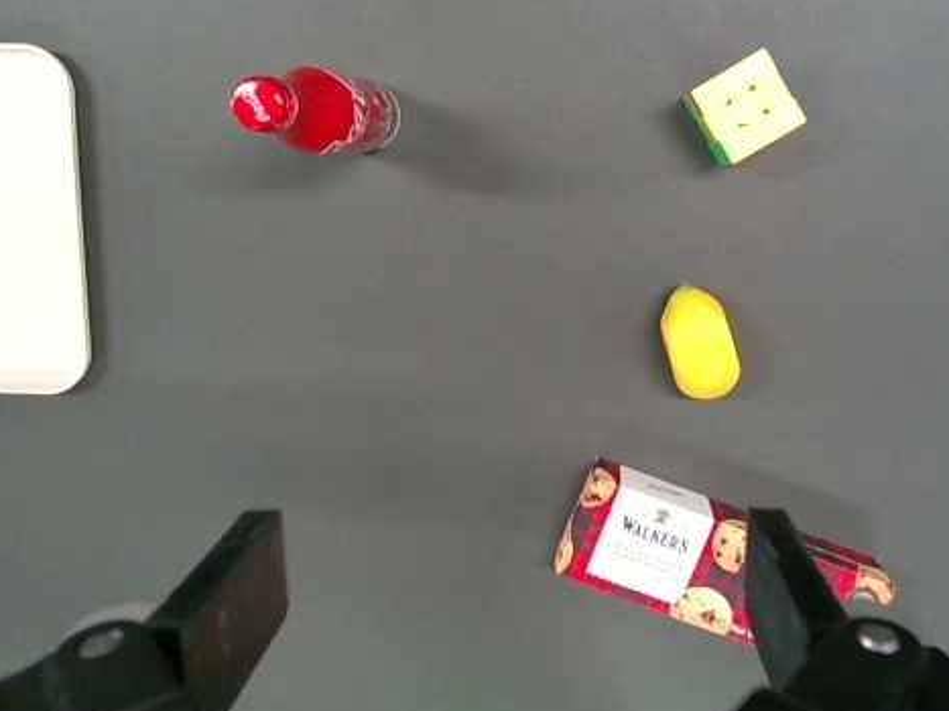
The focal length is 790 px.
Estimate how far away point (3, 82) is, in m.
0.582
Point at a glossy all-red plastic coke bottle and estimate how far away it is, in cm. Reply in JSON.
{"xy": [318, 110], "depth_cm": 43.8}
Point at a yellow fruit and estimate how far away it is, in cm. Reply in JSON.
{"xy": [698, 344], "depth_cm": 54.4}
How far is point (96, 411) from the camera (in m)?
0.617
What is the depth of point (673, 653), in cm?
62.7
